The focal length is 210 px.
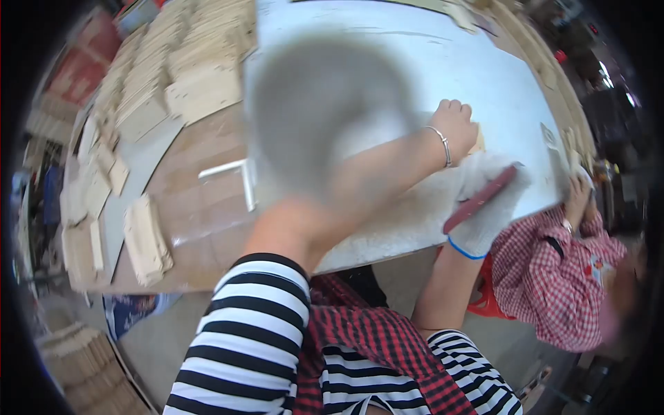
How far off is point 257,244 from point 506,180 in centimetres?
21.7

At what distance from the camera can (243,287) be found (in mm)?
134

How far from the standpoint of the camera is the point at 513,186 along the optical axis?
0.446 ft

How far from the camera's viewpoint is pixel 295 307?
14.1 centimetres

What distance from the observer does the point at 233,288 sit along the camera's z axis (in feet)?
0.437

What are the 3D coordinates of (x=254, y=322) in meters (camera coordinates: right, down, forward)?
(-0.051, 0.063, 0.113)

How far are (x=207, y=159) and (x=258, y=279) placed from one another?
253 millimetres

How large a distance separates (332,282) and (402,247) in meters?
0.147

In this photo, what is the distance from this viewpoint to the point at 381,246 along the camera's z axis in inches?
12.11

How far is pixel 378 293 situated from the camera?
41.3 centimetres

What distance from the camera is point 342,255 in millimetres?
304

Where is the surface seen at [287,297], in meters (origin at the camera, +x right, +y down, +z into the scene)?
(-0.035, 0.054, 0.139)

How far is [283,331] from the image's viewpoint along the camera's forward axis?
120 mm

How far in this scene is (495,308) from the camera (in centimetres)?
61.0

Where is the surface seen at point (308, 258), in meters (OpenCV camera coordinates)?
(-0.026, 0.035, 0.191)
